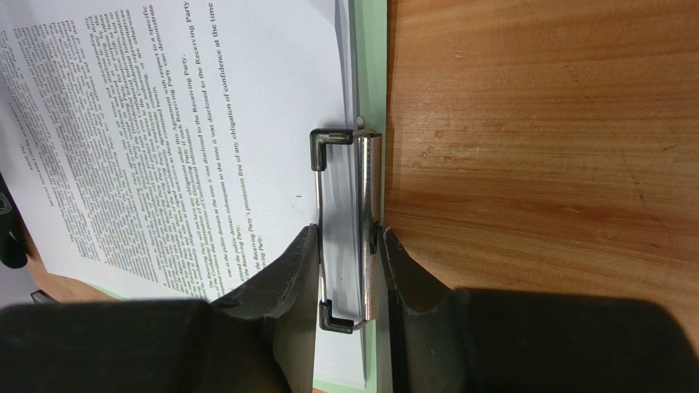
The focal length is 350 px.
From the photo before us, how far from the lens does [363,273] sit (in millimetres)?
150

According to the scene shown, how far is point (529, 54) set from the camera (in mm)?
101

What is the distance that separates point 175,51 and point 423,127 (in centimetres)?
12.1

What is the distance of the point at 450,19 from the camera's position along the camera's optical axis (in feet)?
0.361

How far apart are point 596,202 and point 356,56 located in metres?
0.091

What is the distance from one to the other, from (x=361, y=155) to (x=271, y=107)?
0.152 ft

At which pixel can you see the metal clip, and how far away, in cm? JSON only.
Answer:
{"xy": [349, 188], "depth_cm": 13.7}

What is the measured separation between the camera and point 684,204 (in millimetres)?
93

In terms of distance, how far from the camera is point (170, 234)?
216mm

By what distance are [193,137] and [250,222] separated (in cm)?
5.1

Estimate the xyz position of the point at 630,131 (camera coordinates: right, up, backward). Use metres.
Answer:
(0.077, 0.017, -0.094)

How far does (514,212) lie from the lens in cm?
11.9

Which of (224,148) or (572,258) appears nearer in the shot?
(572,258)

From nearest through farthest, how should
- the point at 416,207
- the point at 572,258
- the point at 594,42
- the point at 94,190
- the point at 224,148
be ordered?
the point at 594,42 → the point at 572,258 → the point at 416,207 → the point at 224,148 → the point at 94,190

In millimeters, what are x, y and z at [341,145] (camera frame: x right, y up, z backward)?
(-1, 19, -133)

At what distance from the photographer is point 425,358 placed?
2.14 inches

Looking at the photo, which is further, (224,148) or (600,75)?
(224,148)

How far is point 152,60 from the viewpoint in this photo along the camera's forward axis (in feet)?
0.562

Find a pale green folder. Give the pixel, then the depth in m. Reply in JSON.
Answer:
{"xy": [371, 65], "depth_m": 0.127}
